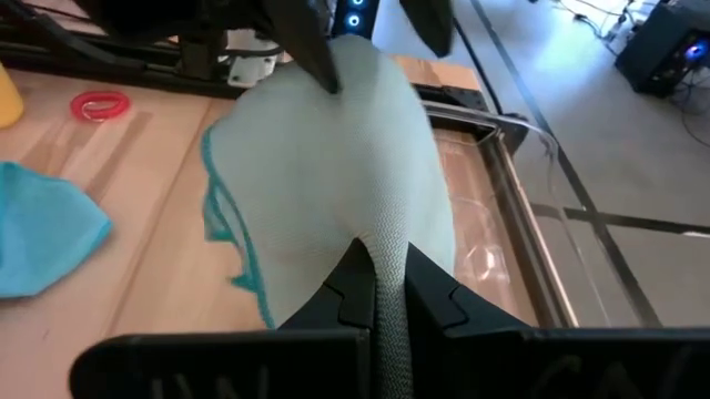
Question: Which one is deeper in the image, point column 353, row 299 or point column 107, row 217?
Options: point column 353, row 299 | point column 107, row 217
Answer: point column 107, row 217

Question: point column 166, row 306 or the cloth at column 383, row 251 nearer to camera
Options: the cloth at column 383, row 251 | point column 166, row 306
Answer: the cloth at column 383, row 251

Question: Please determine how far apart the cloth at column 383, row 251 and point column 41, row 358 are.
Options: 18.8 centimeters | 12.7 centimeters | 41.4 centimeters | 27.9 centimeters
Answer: 27.9 centimeters

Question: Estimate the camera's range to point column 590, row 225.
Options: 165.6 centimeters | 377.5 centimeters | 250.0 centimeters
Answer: 165.6 centimeters

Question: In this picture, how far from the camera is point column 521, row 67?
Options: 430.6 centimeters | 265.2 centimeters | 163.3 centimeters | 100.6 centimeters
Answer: 265.2 centimeters

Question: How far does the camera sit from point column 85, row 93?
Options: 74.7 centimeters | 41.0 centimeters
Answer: 41.0 centimeters

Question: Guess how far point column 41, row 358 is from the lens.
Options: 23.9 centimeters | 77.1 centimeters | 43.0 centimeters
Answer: 23.9 centimeters

